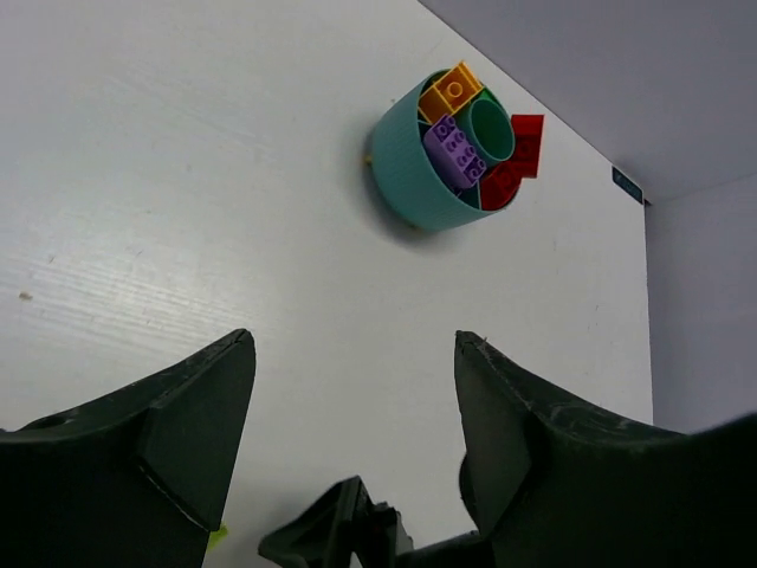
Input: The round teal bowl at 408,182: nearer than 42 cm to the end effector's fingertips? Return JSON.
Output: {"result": true}
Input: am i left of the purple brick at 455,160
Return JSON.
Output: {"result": true}
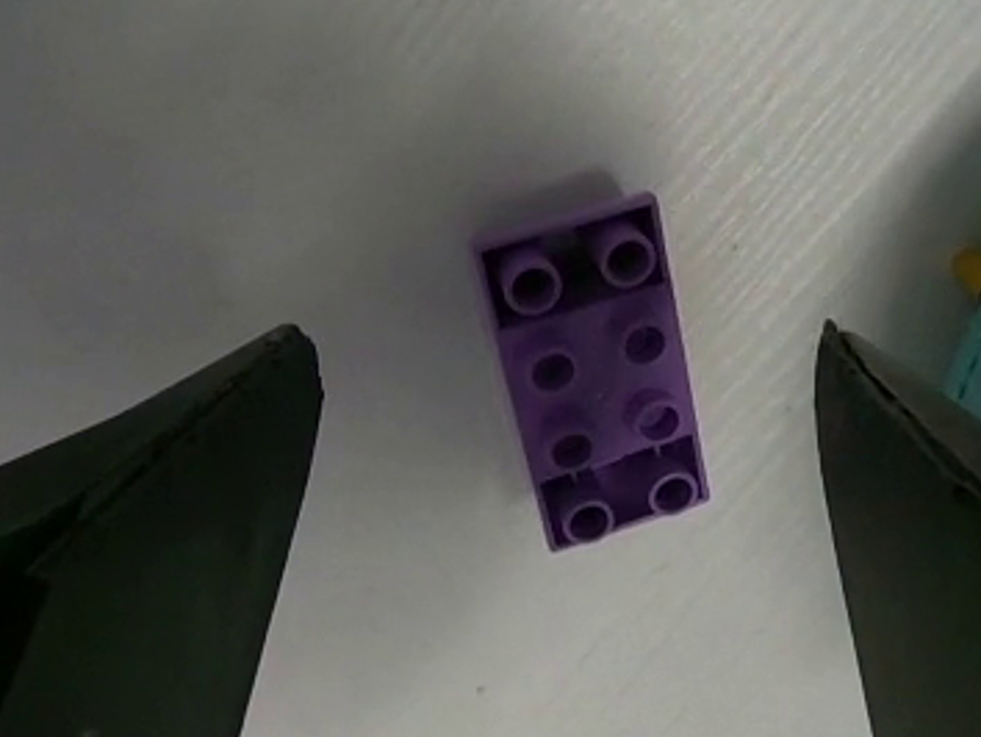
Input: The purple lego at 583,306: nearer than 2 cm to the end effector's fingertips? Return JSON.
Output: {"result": false}
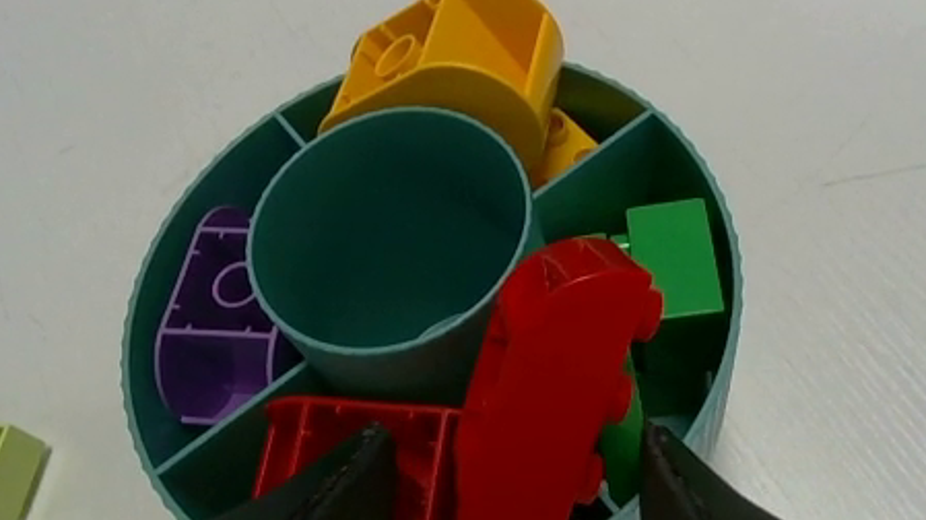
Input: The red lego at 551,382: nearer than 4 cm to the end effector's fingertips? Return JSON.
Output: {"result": true}
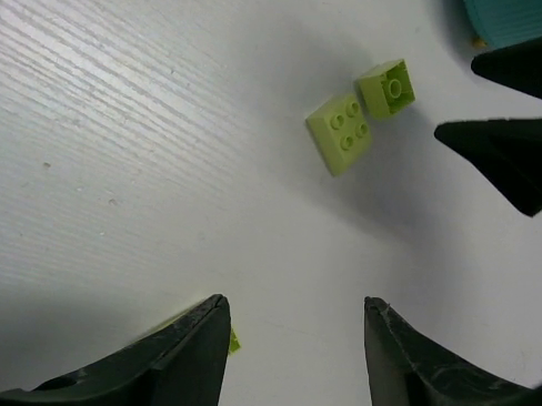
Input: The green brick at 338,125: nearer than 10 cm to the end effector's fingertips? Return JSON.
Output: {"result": false}
